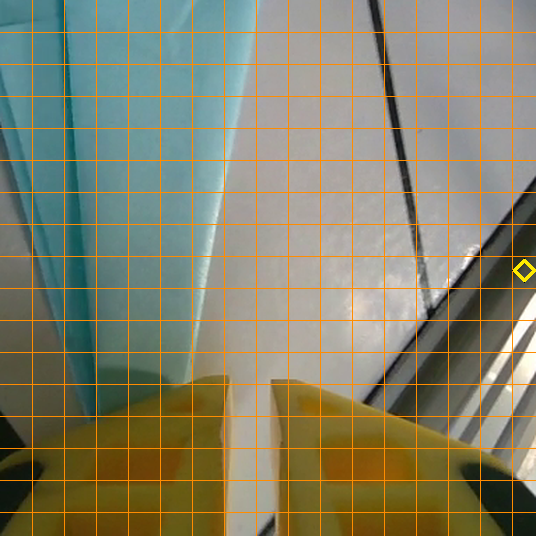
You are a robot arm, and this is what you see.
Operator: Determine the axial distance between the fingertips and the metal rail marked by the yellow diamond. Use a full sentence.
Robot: Counting only the direction the gripper points, the metal rail marked by the yellow diamond is ahead of the jaw tips by 10.3 cm.
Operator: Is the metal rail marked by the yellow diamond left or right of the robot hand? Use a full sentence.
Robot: To center on the metal rail marked by the yellow diamond, the arm must translate right.
